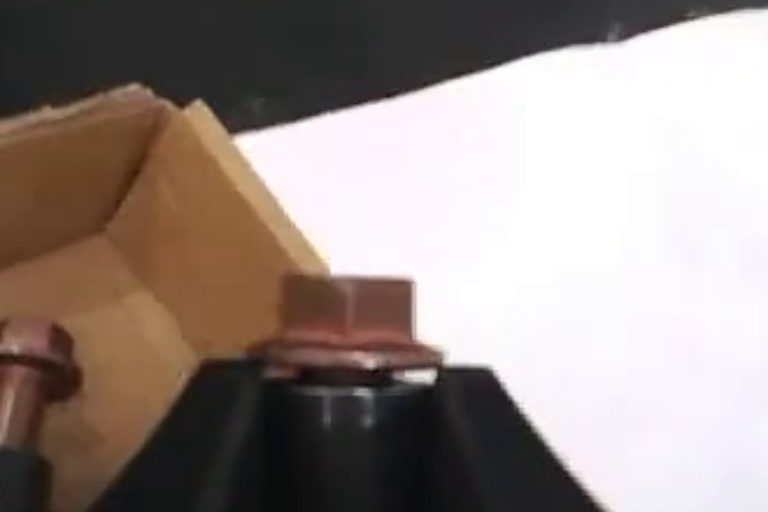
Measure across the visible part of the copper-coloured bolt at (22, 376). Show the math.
Real size ≈ 2.2 cm
Opposite edges: (10, 320), (37, 441)
Size in the image = √((37 − 10)² + (441 − 320)²) = 124 px
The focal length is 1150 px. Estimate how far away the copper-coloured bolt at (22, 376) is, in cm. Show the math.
Depth = focal length × real size / size in the image = 1150 × 2.2 / 124 = 20.4 cm
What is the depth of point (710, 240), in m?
0.324
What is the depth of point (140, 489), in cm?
8.9
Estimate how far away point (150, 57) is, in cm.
29.1
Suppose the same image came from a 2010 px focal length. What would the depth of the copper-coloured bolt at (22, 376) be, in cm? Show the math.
Depth = focal length × real size / size in the image = 2010 × 2.2 / 124 = 35.7 cm
